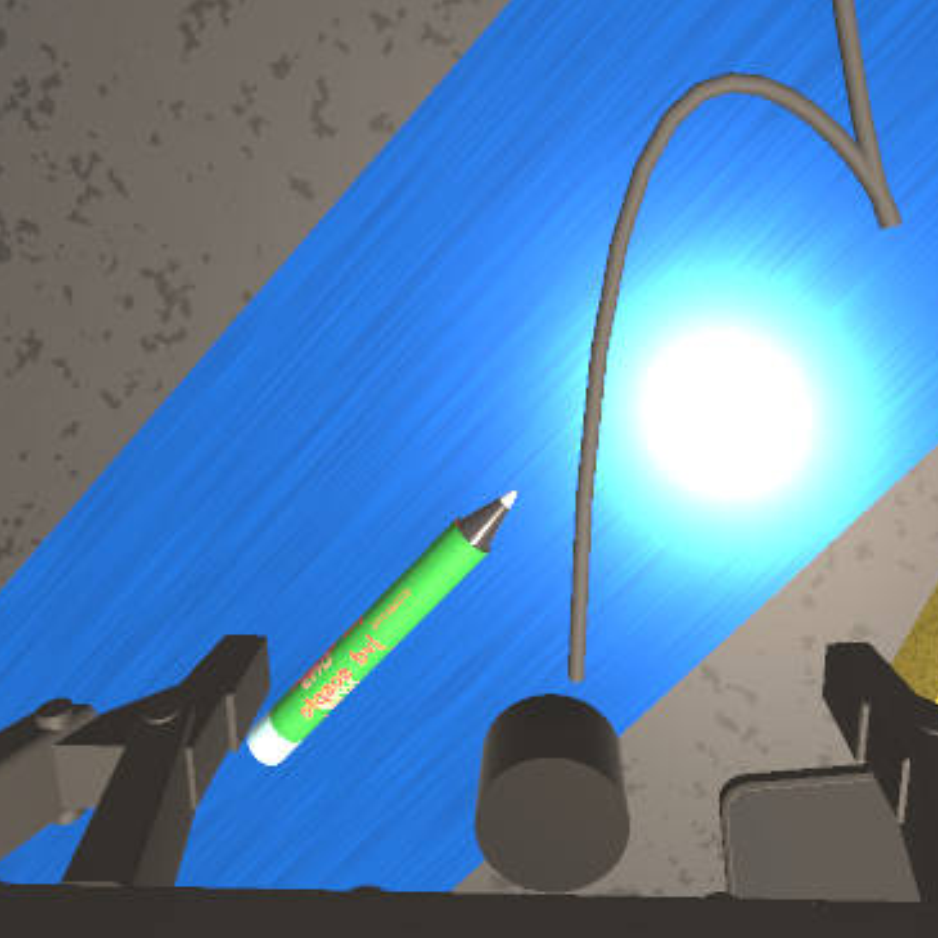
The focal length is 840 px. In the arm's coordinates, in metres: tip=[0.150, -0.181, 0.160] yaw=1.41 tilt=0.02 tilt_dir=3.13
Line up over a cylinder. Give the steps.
Cylinder: at (551, 795)
Going straight down, the gripper lands at: (546, 410)
Gap right in the picture ≈ 0.002 m
Gap up in the picture ≈ -0.124 m
Picture right, in the arm's axes = (cos(yaw), sin(yaw)) = (cos(1.41), sin(1.41)) = (0.160, 0.987)
Picture up, in the arm's axes = (-sin(yaw), cos(yaw)) = (-0.987, 0.160)
Move = gap right × picture right + gap up × picture up = 0.002 × (0.160, 0.987) + (-0.124) × (-0.987, 0.160) = (0.123, -0.018) m
Target = tip + move = (0.150, -0.181) + (0.123, -0.018) = (0.273, -0.199) m
Distance to move = √(0.123² + (-0.018)²) = 0.124 m
Lined up already (within 0.02 m)? 0.124 ≥ 0.02, so no
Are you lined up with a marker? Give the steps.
Marker: at (379, 630)
Going straight down, the gripper lands at: (546, 410)
Gap right in the picture ≈ -0.059 m
Gap up in the picture ≈ -0.075 m
Picture right, in the arm's axes = (cos(yaw), sin(yaw)) = (cos(1.41), sin(1.41)) = (0.160, 0.987)
Picture up, in the arm's axes = (-sin(yaw), cos(yaw)) = (-0.987, 0.160)
Move = gap right × picture right + gap up × picture up = -0.059 × (0.160, 0.987) + (-0.075) × (-0.987, 0.160) = (0.065, -0.070) m
Target = tip + move = (0.150, -0.181) + (0.065, -0.070) = (0.215, -0.251) m
Distance to move = √(0.065² + (-0.070)²) = 0.096 m
Lined up (within 0.02 m)? 0.096 ≥ 0.02, so no
